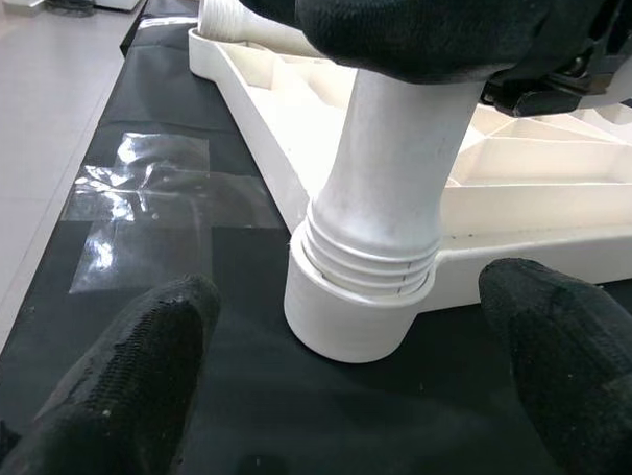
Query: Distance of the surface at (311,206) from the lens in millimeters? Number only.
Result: 142
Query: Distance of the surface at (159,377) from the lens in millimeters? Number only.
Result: 68
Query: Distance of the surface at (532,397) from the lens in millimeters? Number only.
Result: 77
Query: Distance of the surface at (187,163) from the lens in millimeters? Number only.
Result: 258
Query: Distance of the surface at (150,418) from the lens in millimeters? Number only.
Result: 64
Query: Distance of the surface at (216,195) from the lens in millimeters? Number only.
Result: 235
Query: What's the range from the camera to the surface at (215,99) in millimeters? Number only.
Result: 343
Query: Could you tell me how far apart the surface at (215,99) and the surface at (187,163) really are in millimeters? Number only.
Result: 108
